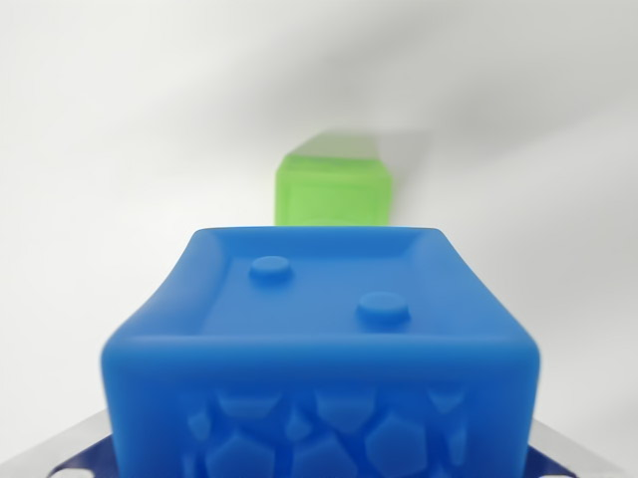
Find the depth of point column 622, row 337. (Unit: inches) 12.3 inches, roughly.
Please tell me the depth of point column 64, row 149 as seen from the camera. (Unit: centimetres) Depth: 28.1 centimetres.
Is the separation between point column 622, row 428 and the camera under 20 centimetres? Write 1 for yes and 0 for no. 0
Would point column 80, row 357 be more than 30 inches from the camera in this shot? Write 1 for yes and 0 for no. 0
